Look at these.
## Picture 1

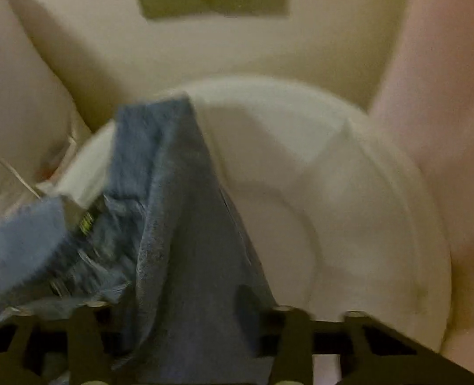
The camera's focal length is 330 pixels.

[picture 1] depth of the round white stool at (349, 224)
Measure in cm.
33.5 cm
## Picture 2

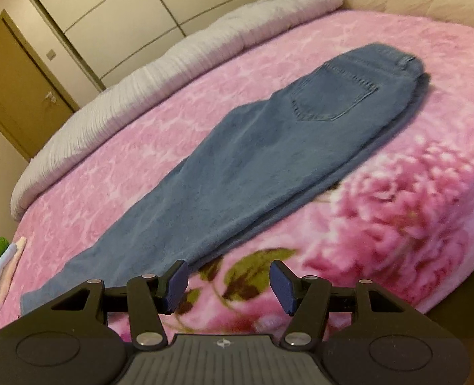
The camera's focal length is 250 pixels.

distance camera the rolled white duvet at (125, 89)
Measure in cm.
95.6 cm
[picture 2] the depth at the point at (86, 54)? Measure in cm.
161.4 cm
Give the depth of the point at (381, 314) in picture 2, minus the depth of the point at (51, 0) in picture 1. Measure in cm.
-27.0 cm
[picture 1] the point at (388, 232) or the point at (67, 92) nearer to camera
the point at (388, 232)
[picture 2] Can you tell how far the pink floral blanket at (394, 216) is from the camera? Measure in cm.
21.0 cm
